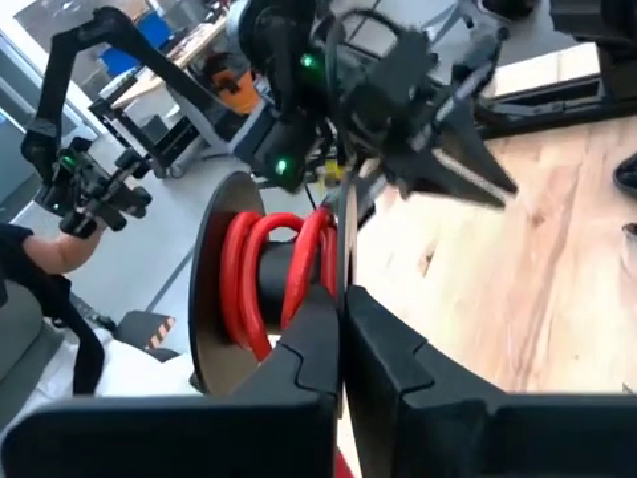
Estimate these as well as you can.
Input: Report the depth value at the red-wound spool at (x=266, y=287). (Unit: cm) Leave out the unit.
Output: 12.0
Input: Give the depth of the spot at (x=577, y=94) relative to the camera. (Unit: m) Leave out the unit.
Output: 0.546
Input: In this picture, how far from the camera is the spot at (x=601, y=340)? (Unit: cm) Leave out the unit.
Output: 35.4
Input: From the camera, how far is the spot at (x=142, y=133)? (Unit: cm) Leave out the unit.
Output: 342.6
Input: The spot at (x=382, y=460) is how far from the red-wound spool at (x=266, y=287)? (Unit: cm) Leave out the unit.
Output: 6.0
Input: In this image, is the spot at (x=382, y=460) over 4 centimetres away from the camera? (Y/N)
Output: Y
